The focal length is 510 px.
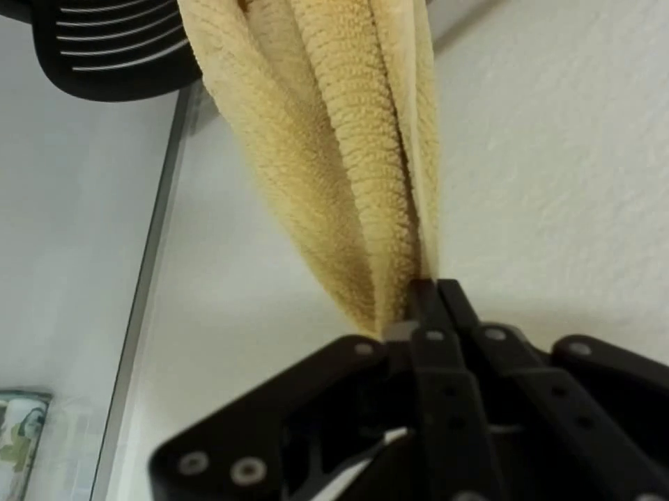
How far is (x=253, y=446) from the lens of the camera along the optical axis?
0.090m

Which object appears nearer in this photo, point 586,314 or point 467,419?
point 467,419

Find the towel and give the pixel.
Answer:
(346, 138)

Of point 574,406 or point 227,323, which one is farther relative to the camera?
point 227,323

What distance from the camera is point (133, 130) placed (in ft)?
3.936

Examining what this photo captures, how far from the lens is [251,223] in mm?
685

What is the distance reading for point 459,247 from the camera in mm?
351

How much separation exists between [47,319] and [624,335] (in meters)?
1.253

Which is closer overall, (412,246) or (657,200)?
(412,246)

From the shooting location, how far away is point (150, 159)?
1.131 meters

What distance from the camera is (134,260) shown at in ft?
3.318

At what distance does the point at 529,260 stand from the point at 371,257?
16.7 centimetres

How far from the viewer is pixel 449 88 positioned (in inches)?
16.23

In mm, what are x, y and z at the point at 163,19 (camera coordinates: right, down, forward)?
(-261, -354, 789)

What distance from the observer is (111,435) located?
0.807 meters

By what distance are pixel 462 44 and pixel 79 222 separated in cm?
107.5

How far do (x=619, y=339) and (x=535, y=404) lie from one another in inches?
7.35

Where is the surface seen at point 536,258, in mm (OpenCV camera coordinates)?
(120, 5, 300)
